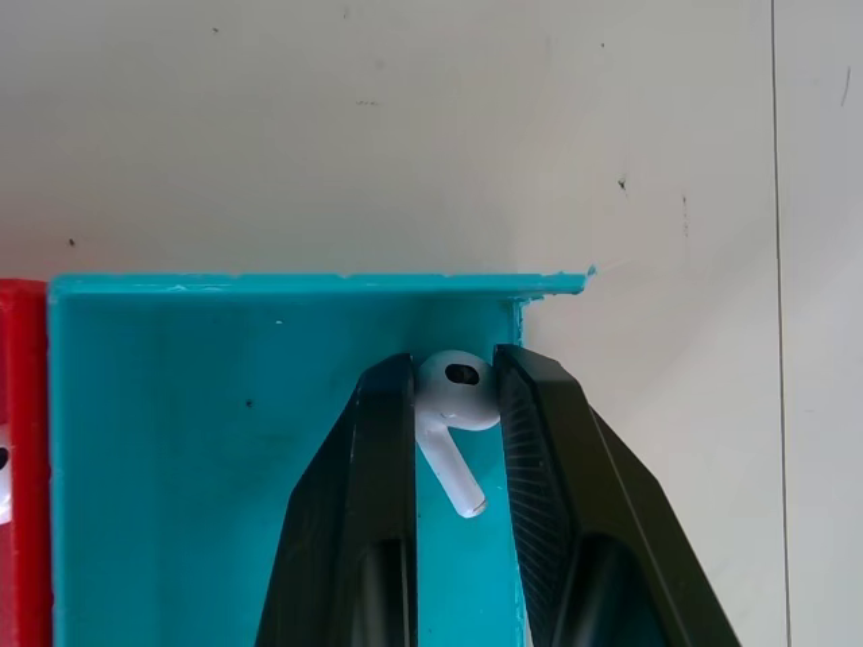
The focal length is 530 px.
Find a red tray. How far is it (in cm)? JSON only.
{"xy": [24, 538], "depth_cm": 7.4}
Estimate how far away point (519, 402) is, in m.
0.082
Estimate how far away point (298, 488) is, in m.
0.067
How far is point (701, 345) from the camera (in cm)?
14.6
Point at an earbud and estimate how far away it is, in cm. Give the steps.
Location: (456, 394)
Opposite edges: (457, 351), (457, 510)
Size in the image = 510 − 351 = 159 px
Real size ≈ 3.2 cm
Distance = focal length × real size / size in the image = 530 × 3.2 / 159 = 10.7 cm
